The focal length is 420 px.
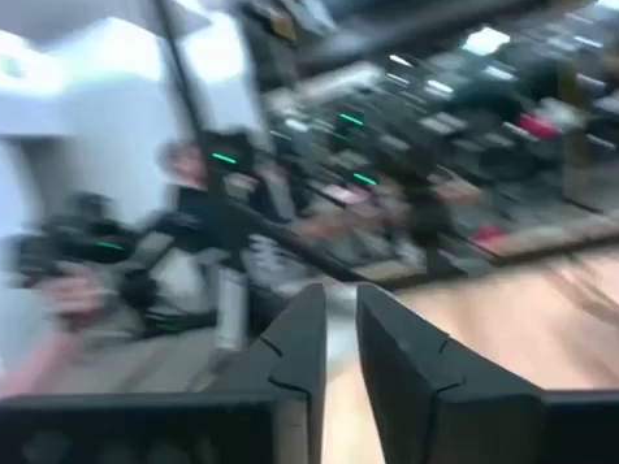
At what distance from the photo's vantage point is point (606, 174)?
157.82 inches

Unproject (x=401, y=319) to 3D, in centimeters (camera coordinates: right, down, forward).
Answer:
(1.8, 1.7, 8.4)

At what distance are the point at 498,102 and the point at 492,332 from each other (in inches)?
152.75

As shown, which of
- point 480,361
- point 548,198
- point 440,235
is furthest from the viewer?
point 548,198

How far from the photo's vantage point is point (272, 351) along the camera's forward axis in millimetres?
70

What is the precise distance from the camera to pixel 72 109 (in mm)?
3818

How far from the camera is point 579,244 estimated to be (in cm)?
71.4

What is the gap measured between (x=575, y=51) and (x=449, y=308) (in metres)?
4.183

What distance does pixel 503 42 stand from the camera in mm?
3762

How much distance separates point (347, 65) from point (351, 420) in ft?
11.703

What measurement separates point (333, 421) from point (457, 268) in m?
0.391

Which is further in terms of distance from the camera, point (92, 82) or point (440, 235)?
point (92, 82)

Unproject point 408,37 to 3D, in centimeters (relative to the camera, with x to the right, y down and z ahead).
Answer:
(84.8, -166.4, 358.6)

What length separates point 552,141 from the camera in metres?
3.947

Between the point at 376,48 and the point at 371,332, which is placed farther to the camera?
the point at 376,48

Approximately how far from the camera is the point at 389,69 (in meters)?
3.632

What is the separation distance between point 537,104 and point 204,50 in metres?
2.996

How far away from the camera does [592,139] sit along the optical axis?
3.942 meters

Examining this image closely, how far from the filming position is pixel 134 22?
3.631 meters

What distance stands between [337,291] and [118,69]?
384.2 cm

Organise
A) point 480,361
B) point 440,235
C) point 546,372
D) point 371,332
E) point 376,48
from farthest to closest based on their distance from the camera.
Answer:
1. point 376,48
2. point 440,235
3. point 546,372
4. point 371,332
5. point 480,361

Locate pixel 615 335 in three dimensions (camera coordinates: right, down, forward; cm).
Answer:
(33.8, 11.5, 46.5)

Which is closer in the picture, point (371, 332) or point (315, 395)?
point (315, 395)
